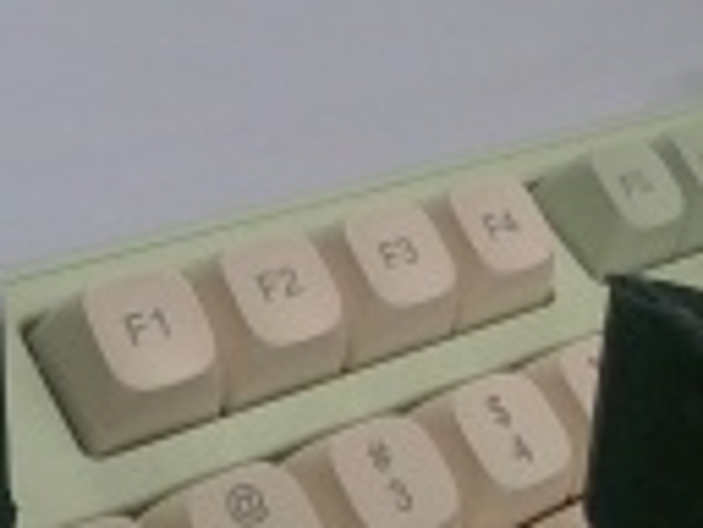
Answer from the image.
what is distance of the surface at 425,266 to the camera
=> 152 mm.
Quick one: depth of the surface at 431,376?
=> 151 mm.
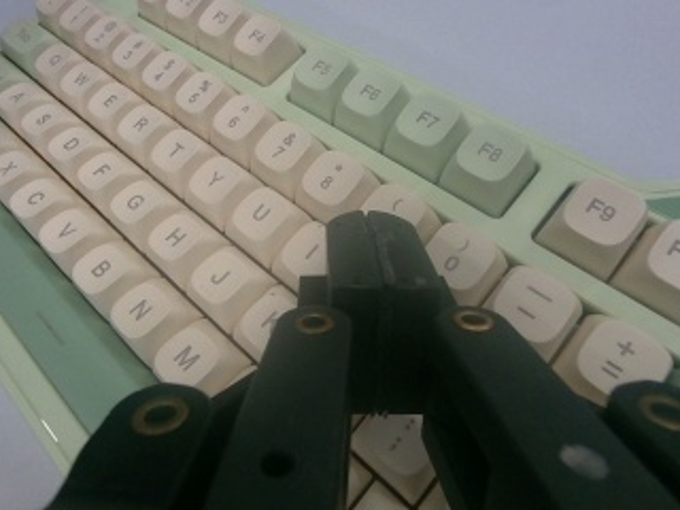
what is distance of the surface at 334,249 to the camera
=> 89 mm.
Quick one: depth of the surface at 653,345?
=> 90 mm.
